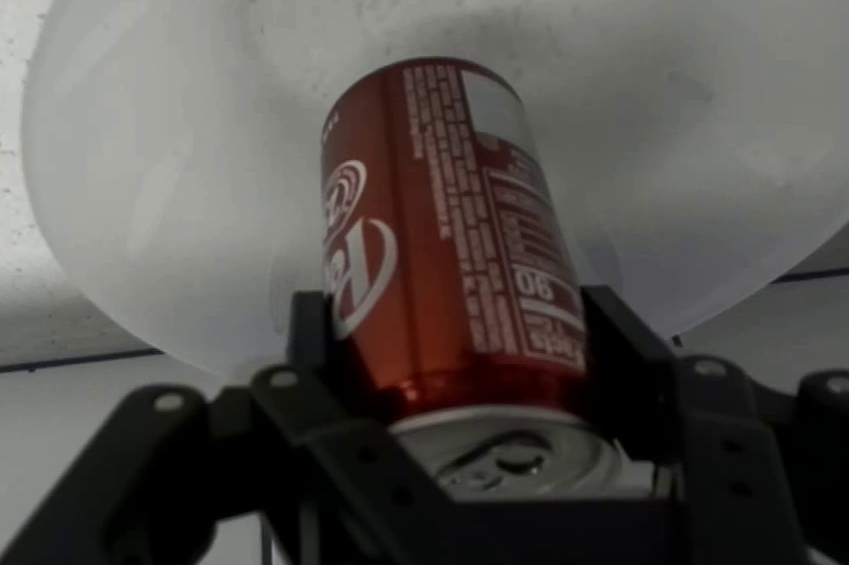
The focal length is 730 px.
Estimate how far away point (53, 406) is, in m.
0.367
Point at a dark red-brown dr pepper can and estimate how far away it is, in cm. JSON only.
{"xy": [460, 331], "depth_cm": 13.4}
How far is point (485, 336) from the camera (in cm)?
13.3
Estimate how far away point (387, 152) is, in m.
0.167
